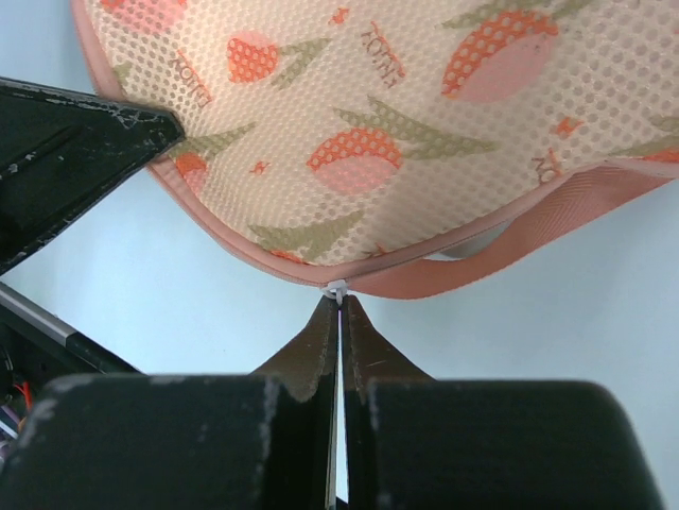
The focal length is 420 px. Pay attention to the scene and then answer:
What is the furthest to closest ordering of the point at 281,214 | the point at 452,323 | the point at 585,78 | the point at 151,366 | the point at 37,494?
the point at 151,366, the point at 452,323, the point at 281,214, the point at 585,78, the point at 37,494

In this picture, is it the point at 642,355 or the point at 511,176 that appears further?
the point at 642,355

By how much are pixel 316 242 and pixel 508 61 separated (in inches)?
2.91

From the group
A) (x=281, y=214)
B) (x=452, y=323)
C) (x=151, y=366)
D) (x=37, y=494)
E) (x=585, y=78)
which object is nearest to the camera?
(x=37, y=494)

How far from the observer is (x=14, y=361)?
292 millimetres

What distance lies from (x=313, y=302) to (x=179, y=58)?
0.370 feet

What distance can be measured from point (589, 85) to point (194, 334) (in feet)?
0.69

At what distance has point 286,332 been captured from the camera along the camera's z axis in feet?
0.67

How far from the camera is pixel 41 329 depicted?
281 millimetres

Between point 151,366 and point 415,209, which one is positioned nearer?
point 415,209

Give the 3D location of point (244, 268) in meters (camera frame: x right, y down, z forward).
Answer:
(-0.050, 0.005, 0.207)

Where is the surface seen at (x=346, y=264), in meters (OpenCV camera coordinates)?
(0.001, 0.002, 0.132)

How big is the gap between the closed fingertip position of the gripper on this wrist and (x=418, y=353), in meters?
0.05

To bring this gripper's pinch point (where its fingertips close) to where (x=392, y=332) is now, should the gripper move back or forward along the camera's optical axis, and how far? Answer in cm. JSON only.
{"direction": "forward", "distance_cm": 3.2}

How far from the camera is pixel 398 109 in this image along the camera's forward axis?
119 mm

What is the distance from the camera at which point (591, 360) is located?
153 mm

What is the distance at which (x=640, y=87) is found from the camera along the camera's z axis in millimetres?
97

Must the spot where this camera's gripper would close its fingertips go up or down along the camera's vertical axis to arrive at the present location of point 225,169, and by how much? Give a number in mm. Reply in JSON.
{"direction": "up", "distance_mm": 48}

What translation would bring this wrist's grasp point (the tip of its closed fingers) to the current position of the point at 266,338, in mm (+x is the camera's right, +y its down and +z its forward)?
(-38, 24, 61)

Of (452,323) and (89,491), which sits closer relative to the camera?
(89,491)

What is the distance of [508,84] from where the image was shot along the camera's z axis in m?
0.11

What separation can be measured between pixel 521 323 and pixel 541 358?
0.02 m

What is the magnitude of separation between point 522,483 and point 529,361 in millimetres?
147

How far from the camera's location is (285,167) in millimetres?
137

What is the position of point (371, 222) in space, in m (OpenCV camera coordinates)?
(0.008, -0.011, 0.127)

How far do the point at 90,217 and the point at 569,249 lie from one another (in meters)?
0.25

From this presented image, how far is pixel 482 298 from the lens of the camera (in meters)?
0.16
